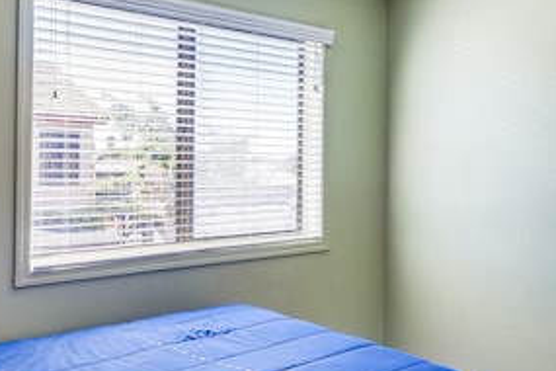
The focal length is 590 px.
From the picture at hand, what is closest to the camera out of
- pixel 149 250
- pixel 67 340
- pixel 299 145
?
pixel 67 340

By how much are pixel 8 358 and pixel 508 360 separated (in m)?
2.33

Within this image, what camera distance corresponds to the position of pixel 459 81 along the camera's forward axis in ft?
10.8

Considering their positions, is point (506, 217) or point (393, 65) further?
point (393, 65)

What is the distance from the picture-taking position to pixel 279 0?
10.8 feet

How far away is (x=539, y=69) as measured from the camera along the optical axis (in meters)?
2.88

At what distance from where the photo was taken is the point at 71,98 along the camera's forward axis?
2.73 m

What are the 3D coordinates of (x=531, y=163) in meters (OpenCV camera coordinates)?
(1.33, -0.12, 2.94)

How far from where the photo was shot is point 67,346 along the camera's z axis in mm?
2396

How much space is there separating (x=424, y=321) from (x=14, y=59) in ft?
8.31

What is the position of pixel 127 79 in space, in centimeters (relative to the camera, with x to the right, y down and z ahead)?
(-66, -49, 286)

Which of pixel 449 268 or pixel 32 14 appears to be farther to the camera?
pixel 449 268

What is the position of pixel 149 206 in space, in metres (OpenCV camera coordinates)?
(-0.58, 0.09, 2.94)

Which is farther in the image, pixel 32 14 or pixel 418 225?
pixel 418 225

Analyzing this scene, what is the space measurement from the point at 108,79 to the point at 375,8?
1.76 m

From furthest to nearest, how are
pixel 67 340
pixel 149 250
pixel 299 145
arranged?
pixel 299 145 > pixel 149 250 > pixel 67 340

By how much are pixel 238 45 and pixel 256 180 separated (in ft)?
2.37

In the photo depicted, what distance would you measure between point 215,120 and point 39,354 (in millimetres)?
1359

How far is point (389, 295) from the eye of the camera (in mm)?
3759

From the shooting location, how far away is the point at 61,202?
272 centimetres

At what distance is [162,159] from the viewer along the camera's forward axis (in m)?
2.97

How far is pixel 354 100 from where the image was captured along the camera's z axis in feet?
11.9

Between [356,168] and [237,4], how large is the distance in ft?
3.90
